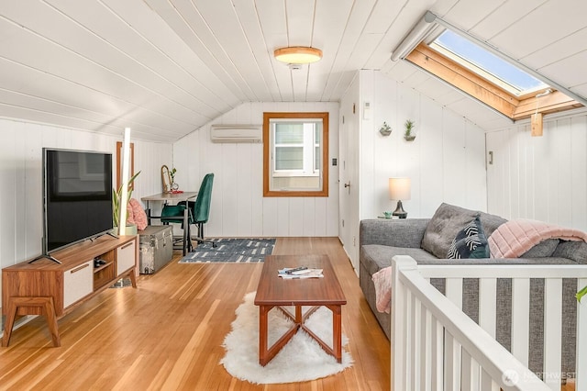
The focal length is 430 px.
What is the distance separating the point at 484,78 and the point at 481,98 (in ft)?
0.64

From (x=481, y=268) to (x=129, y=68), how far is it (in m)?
2.83

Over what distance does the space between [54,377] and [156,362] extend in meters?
0.54

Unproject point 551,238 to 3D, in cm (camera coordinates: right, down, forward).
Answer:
(145, 24, 243)

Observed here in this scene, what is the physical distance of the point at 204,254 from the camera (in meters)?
5.79

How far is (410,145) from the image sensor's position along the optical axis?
182 inches

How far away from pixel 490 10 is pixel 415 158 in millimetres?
2240

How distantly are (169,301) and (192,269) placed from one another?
1183 mm

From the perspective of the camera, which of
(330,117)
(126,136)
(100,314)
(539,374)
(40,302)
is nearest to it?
(539,374)

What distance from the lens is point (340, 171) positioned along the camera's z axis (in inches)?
263

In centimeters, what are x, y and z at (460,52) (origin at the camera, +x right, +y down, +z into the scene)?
(140, -119, 363)

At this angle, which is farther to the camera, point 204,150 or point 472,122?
point 204,150

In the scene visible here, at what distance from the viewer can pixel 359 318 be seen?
3.39m

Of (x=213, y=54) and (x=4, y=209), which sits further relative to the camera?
(x=213, y=54)

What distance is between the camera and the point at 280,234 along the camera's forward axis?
7.22 metres

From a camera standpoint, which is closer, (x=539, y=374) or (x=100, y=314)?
(x=539, y=374)

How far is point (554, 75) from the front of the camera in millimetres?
2807

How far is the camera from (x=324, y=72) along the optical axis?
4.86 m

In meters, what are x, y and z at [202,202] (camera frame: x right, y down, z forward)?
(-1.24, 0.09, 5.91)

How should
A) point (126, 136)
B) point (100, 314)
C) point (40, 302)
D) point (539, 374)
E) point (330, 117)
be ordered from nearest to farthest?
1. point (539, 374)
2. point (40, 302)
3. point (100, 314)
4. point (126, 136)
5. point (330, 117)

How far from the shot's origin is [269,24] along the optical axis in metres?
3.19

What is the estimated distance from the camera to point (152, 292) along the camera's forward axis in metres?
4.10

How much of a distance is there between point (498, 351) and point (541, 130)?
9.67ft
